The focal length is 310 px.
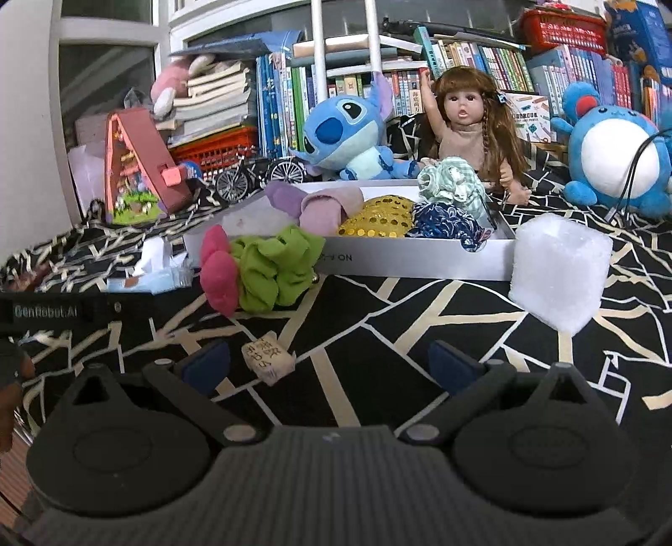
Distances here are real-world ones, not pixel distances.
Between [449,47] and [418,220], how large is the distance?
0.52m

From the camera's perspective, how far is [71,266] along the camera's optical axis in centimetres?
36.6

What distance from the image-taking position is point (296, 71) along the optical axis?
0.56 metres

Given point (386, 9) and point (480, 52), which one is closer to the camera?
point (480, 52)

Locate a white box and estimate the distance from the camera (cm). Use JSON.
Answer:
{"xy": [420, 260], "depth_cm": 23.2}

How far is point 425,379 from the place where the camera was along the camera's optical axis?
0.481 feet

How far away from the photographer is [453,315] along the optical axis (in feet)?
0.63

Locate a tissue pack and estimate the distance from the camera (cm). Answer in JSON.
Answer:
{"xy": [156, 276], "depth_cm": 26.6}

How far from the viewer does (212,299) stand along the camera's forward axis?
198mm

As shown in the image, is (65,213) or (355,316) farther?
(65,213)

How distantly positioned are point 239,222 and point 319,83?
41.3 cm

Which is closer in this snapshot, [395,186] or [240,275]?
[240,275]

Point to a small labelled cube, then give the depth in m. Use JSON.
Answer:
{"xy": [267, 363], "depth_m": 0.158}

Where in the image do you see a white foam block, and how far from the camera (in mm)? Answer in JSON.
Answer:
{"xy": [559, 272], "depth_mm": 154}

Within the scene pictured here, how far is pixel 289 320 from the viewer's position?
20.8 centimetres

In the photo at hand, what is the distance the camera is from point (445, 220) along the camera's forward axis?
0.25m

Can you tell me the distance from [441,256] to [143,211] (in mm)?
593

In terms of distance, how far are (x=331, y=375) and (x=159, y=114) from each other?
2.248 ft

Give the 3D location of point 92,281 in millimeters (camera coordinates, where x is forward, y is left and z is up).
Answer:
(302, 295, -15)

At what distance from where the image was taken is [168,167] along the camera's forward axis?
0.59m

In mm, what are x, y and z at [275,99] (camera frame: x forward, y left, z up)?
(571, 117, 350)
